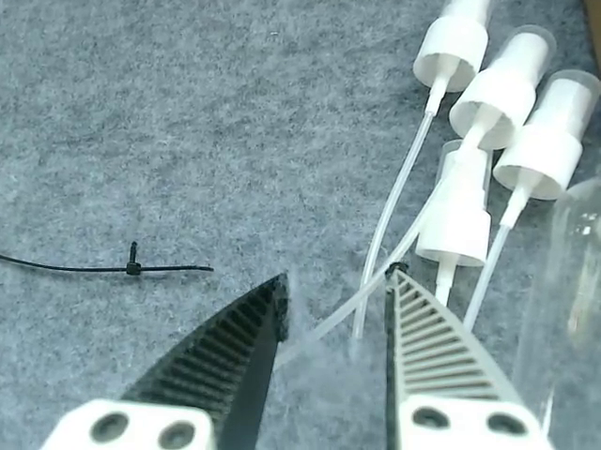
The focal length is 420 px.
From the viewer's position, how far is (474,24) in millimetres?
148

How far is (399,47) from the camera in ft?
0.566

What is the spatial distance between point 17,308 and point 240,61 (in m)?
0.147

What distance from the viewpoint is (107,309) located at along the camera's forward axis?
0.178 m

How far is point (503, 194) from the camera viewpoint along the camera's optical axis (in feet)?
0.511

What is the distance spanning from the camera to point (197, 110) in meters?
0.186

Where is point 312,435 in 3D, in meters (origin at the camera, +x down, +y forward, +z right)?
(0.077, 0.154, 0.004)

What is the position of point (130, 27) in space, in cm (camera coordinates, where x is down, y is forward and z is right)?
(-9.3, 20.0, -8.0)

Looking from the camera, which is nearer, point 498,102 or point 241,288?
point 498,102

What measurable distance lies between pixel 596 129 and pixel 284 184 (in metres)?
0.117

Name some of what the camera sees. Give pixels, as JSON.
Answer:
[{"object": "black cable tie", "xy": [131, 270]}]

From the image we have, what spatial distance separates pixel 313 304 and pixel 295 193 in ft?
0.146

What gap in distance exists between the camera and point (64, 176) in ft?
0.634

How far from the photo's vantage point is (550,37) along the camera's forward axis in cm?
15.6

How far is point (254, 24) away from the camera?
0.613 feet

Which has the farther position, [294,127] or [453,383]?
[294,127]

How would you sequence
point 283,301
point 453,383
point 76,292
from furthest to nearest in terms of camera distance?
point 76,292 → point 283,301 → point 453,383
